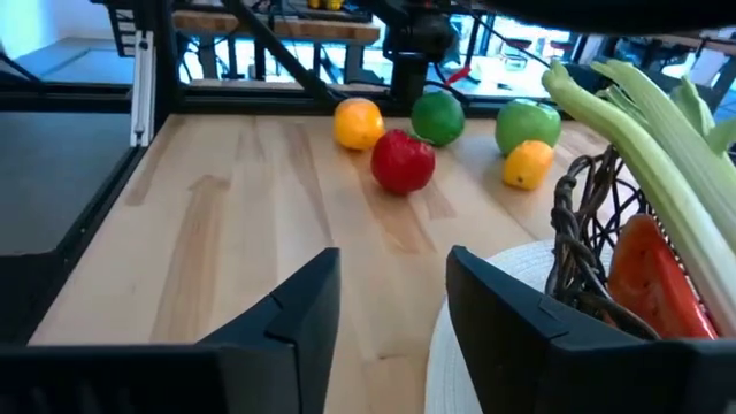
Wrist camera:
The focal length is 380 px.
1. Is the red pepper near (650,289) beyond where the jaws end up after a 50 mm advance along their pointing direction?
yes
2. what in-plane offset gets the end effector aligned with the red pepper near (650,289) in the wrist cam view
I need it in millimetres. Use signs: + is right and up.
153, -63
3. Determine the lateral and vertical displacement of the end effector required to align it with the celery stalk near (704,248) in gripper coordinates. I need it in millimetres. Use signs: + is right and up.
164, -31
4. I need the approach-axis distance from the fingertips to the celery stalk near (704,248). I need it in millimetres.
76
